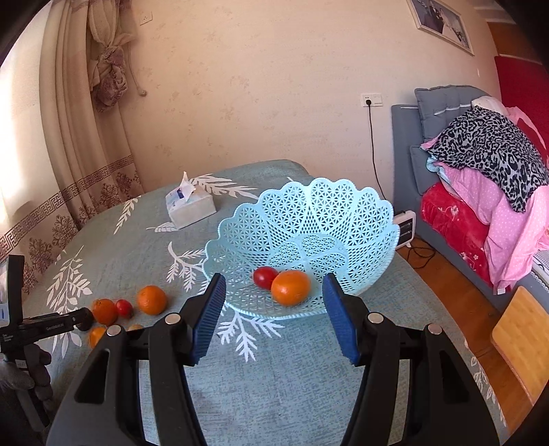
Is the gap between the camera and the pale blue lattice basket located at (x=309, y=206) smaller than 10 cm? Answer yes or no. no
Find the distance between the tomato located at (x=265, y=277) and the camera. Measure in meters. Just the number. 0.222
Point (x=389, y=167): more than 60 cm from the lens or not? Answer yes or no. yes
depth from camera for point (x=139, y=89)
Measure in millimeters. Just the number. 849
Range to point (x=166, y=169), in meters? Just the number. 1.117
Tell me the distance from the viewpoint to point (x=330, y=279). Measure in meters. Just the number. 0.106
